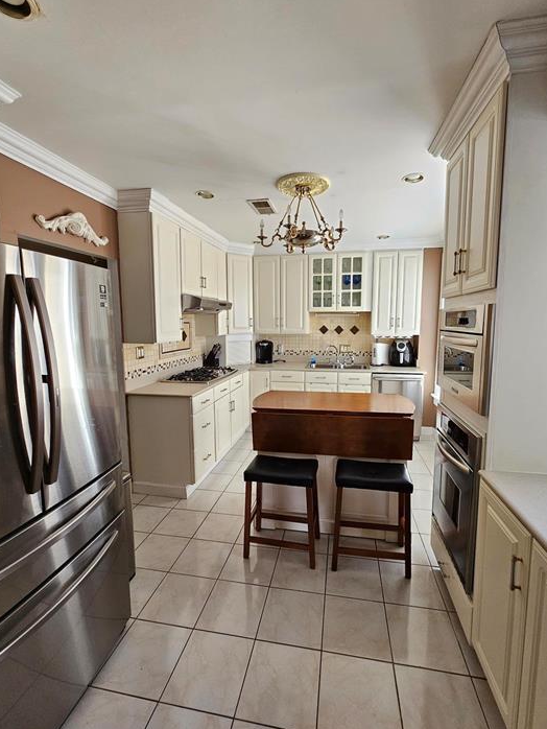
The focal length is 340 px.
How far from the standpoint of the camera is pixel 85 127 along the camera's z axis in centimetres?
186

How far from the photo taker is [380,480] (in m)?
2.07

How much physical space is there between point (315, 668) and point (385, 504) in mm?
1139

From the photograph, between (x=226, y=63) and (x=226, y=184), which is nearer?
(x=226, y=63)

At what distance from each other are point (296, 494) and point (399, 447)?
33.5 inches

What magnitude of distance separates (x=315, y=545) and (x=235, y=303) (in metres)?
3.29

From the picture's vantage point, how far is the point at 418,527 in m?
2.69

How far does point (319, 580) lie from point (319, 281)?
3745 mm

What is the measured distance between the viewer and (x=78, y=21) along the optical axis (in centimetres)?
118

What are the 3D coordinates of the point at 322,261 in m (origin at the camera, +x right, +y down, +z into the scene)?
(0.69, -1.47, 4.84)

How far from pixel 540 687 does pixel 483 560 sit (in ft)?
1.44

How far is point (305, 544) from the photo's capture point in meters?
2.44

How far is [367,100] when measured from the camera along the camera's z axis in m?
1.60

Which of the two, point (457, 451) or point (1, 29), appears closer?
point (1, 29)

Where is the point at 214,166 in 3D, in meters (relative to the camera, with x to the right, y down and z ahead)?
(-0.40, -1.35, 2.32)

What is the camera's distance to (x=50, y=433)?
1282 millimetres

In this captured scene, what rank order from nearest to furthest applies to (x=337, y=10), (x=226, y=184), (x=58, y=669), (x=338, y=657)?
(x=337, y=10) → (x=58, y=669) → (x=338, y=657) → (x=226, y=184)

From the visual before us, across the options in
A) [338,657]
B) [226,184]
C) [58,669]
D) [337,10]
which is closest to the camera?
[337,10]

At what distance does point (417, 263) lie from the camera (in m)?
4.50

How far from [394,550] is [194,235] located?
3.39m

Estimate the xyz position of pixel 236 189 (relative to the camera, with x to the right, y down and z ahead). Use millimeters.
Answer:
(-294, -1403, 2726)

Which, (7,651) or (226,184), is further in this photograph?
(226,184)

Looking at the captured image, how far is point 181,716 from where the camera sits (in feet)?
4.68
